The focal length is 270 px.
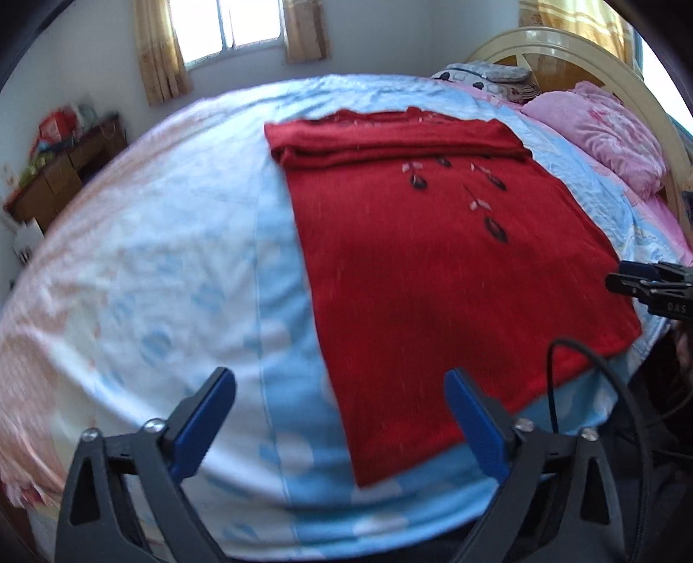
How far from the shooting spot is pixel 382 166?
0.257 meters

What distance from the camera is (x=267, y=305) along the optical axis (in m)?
0.173

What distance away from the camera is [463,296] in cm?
16.3

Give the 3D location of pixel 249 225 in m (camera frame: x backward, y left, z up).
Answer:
(-0.217, 0.077, 0.061)

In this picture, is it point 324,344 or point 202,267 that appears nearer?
point 324,344

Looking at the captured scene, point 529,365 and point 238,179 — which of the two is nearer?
point 529,365

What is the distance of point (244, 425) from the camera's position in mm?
131

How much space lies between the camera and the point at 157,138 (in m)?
0.516

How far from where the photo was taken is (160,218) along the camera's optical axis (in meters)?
0.240

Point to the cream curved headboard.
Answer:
(563, 47)

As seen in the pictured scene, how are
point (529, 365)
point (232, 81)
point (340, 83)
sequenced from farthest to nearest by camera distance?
point (232, 81) > point (340, 83) > point (529, 365)

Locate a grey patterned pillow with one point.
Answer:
[484, 73]

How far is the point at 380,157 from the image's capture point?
0.865 feet

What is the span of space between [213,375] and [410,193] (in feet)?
0.697

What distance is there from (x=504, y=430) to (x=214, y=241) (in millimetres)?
233

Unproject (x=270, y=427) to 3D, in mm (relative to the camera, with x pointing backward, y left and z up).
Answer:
(-131, 37, -74)

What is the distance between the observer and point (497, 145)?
28.1 centimetres

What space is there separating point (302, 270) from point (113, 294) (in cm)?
18.2

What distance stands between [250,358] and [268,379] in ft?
0.060
